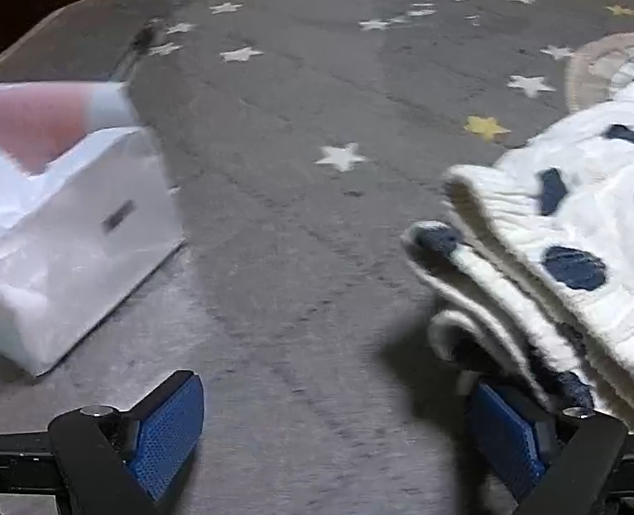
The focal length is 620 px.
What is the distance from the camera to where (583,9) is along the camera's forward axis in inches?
17.54

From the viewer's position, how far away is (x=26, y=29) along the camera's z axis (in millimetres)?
2314

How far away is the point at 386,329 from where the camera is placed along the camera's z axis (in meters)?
0.209

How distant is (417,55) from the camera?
0.384m

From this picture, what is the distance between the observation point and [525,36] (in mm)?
401

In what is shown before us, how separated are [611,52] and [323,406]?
1.096ft

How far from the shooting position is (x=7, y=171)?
186 millimetres

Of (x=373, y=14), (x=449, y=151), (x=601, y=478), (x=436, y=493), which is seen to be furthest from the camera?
(x=373, y=14)

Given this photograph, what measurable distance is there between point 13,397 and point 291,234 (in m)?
0.127

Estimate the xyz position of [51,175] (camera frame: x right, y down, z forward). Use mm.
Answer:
(-89, -27, 193)

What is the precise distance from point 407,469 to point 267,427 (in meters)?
0.044

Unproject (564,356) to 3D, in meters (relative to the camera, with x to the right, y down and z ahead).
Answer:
(0.062, 0.025, 0.145)

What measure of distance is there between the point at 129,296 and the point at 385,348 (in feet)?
0.332

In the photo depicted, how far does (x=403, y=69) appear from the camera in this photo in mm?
368

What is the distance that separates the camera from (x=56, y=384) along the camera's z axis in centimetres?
20.2

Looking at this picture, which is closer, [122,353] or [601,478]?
[601,478]

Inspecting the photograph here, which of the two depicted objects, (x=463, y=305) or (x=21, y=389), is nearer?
(x=463, y=305)

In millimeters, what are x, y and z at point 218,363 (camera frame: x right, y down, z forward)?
(-33, 36, 205)

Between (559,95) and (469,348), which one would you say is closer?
(469,348)

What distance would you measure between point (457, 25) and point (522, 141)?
171 mm

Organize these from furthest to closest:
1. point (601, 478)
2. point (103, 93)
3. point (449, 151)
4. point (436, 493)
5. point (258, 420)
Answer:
point (449, 151), point (103, 93), point (258, 420), point (436, 493), point (601, 478)

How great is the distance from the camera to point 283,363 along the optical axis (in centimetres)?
20.3

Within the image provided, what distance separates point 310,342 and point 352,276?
3.4 centimetres
